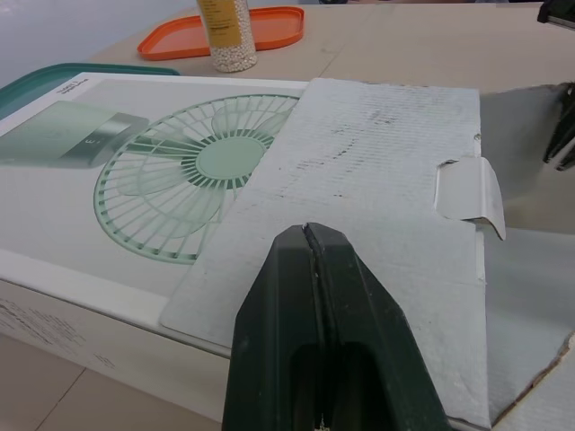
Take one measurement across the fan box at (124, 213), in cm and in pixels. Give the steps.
Physical size ≈ 16.7 cm
Edge pixels: (86, 365), (159, 76)
Size in pixels = √((159 − 86)² + (365 − 76)²) = 298 px
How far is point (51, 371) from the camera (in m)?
0.184
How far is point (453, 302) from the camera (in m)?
0.090
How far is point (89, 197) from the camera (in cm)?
14.4
